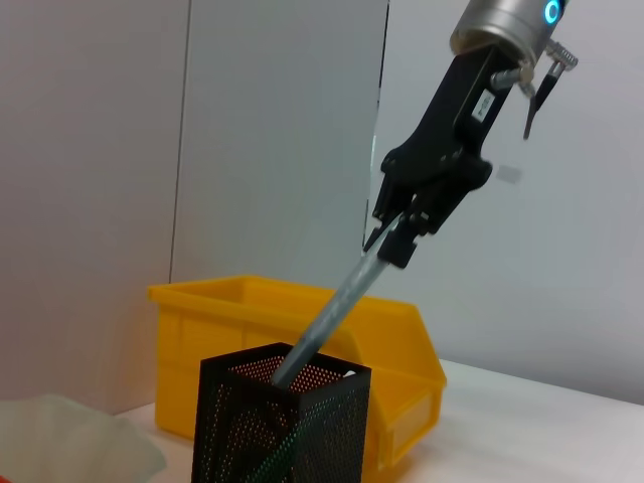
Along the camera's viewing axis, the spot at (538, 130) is 0.813 meters out.
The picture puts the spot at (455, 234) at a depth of 0.869 meters.
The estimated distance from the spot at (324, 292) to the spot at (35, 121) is 0.280 meters.
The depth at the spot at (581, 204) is 0.792 meters.
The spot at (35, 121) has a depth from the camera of 0.446 meters.
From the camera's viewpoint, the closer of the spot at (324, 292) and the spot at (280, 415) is the spot at (280, 415).
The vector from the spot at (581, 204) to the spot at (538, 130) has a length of 0.112 meters.
